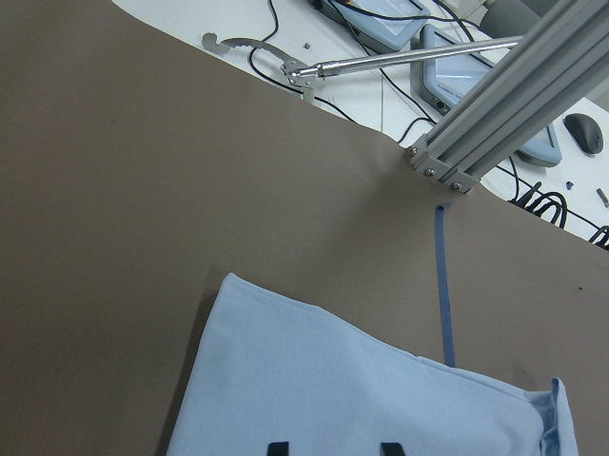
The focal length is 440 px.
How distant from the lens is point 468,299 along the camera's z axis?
370mm

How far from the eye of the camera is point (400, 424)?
279 mm

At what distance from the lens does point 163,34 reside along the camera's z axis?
363 mm

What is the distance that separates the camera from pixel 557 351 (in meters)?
0.390

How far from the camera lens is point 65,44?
311mm

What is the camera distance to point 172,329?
9.64 inches

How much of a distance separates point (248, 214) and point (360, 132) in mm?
162

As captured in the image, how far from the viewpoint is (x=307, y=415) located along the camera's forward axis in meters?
0.254

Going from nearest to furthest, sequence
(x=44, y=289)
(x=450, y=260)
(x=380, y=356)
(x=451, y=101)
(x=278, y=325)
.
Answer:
(x=44, y=289)
(x=278, y=325)
(x=380, y=356)
(x=450, y=260)
(x=451, y=101)

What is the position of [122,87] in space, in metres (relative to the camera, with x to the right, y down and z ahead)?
(-0.130, -0.102, 0.315)

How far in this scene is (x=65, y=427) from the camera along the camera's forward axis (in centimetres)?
20.0

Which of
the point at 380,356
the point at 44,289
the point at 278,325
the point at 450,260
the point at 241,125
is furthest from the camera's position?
the point at 450,260

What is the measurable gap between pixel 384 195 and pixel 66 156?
9.73 inches

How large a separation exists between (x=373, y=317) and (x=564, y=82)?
22.7 centimetres

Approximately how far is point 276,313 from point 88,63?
221 millimetres

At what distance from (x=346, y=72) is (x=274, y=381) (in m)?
0.487

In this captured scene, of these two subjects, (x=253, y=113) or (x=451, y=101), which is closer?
(x=253, y=113)

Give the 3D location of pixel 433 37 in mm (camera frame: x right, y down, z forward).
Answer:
(234, -353, 807)

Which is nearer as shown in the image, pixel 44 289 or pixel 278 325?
pixel 44 289

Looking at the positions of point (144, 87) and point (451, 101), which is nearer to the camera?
point (144, 87)

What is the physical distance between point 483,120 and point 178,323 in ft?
0.950

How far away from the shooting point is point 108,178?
27.4cm

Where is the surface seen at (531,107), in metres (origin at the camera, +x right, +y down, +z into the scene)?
(0.180, -0.098, 0.350)
